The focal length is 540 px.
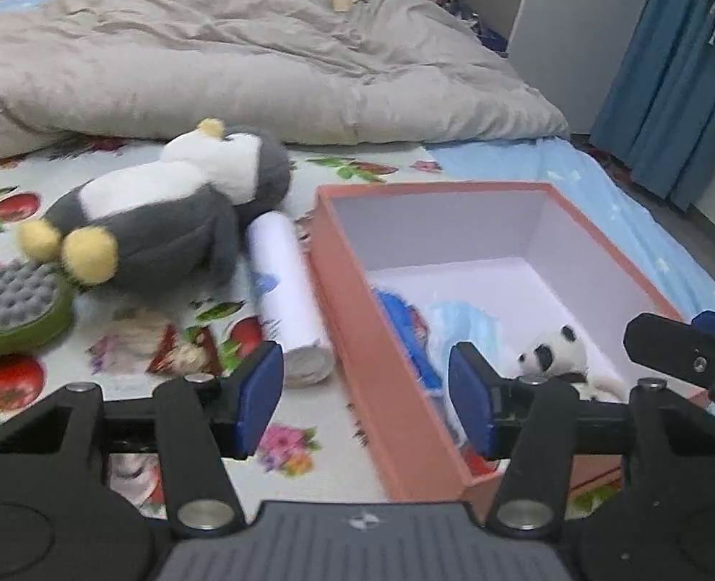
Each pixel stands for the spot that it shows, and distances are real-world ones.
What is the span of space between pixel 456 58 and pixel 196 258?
2.804 ft

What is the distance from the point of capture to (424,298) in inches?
24.02

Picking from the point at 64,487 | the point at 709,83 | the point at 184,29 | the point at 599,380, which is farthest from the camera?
the point at 709,83

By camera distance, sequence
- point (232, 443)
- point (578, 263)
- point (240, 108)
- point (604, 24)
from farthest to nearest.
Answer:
1. point (604, 24)
2. point (240, 108)
3. point (578, 263)
4. point (232, 443)

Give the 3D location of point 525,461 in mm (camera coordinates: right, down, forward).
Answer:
(25, 26, 76)

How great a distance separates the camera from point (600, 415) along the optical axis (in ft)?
0.30

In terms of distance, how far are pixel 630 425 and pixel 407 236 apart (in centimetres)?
53.0

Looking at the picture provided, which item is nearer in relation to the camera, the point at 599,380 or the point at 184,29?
the point at 599,380

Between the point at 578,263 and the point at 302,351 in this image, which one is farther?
the point at 578,263

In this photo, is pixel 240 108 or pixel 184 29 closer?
pixel 240 108

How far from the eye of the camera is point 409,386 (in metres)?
0.37

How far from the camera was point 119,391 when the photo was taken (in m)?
0.44

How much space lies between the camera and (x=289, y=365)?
467mm

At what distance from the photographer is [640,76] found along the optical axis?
2.09 m

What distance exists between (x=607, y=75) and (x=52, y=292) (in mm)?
2443

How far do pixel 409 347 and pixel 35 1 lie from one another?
1410 millimetres

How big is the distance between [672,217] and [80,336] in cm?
239.3

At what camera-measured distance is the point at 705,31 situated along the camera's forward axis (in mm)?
1601

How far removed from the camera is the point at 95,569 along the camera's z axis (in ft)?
0.16

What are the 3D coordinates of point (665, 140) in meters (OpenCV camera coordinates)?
(1.354, -0.624, 2.025)

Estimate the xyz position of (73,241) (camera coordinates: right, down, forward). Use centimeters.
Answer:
(-24.0, -3.6, 41.1)

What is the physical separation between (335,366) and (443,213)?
0.715 feet

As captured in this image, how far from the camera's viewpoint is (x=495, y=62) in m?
1.16
